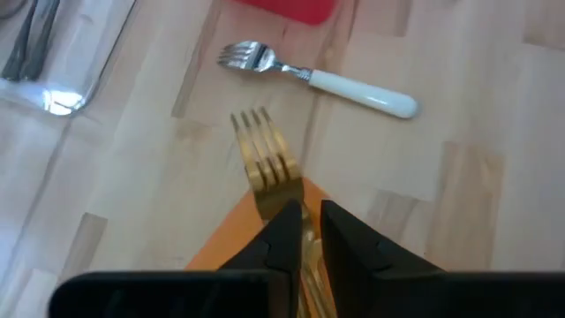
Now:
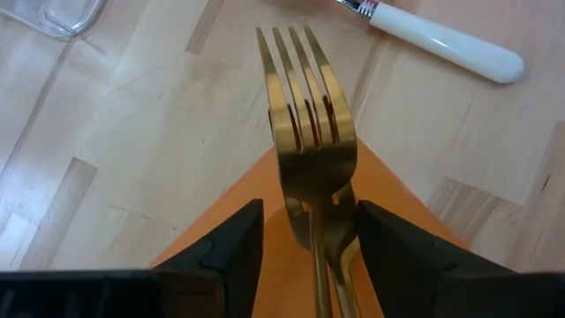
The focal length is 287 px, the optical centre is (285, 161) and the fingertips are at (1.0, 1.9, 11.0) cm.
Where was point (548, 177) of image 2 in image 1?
[446, 179]
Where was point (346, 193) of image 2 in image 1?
[306, 210]
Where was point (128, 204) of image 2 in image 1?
[137, 245]
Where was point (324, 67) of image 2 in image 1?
[276, 133]
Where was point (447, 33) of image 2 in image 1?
[364, 88]
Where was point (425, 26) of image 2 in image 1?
[348, 85]
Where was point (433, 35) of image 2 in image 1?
[355, 90]
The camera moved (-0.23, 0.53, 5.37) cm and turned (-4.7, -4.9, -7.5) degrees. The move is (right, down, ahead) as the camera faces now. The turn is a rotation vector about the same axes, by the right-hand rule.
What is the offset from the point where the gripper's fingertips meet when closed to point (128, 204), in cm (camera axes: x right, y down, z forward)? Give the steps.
In image 1: (137, 245)
Lens distortion: small
With the camera's turn undone = (137, 245) rotated by (4.7, 4.9, 7.5) degrees = (161, 200)
Parallax in x = 161 − 128 = 33 px
Pixels from centre = 161 − 285 = -124 px
Depth = (focal length × move right − pixels from centre × move ahead) / parallax = (287 × (-0.23) − (-124) × 5.37) / 33 = (-66.01 − (-665.88)) / 33 = 599.87 / 33 = 18.2 cm
Right of the camera = (x − centre x) × depth / focal length = (128 − 285) × 18.2 / 287 = -10.0 cm
Down from the camera = (y − centre y) × depth / focal length = (204 − 161) × 18.2 / 287 = 2.7 cm
From the fingertips = (right, down, depth) − fingertips = (-10.0, 2.7, 18.2) − (1.0, 1.9, 11.0) = (-11.0, 0.8, 7.2) cm
Between the fingers? no
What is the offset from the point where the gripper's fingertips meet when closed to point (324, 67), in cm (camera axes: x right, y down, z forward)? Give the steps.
In image 1: (276, 133)
Lens distortion: small
With the camera's turn undone = (276, 133) rotated by (4.7, 4.9, 7.5) degrees = (306, 110)
Parallax in y = 110 − 67 = 43 px
Pixels from centre = 110 − 161 = -51 px
Depth = (focal length × move down − pixels from centre × move ahead) / parallax = (287 × 0.53 − (-51) × 5.37) / 43 = (152.11 − (-273.87)) / 43 = 425.98 / 43 = 9.9 cm
Right of the camera = (x − centre x) × depth / focal length = (324 − 285) × 9.9 / 287 = 1.3 cm
Down from the camera = (y − centre y) × depth / focal length = (67 − 161) × 9.9 / 287 = -3.2 cm
From the fingertips = (right, down, depth) − fingertips = (1.3, -3.2, 9.9) − (1.0, 1.9, 11.0) = (0.3, -5.1, -1.1) cm
Between the fingers? no
